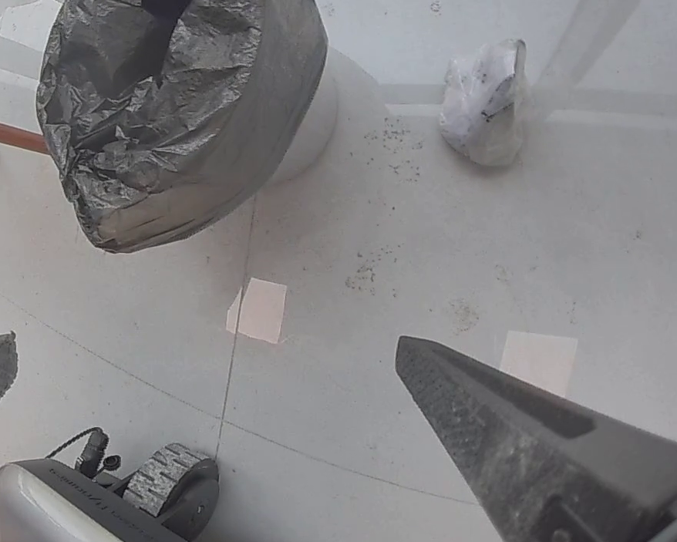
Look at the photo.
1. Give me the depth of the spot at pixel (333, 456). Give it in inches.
18.9 inches.
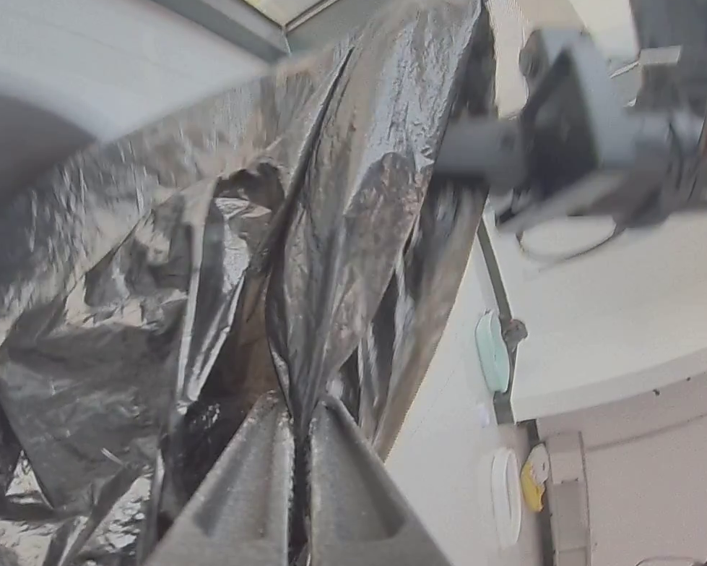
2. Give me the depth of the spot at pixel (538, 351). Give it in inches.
95.6 inches.
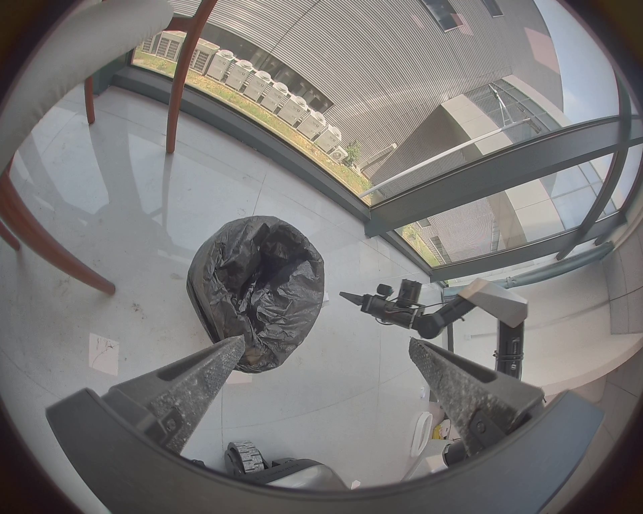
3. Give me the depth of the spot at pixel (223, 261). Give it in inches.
9.1 inches.
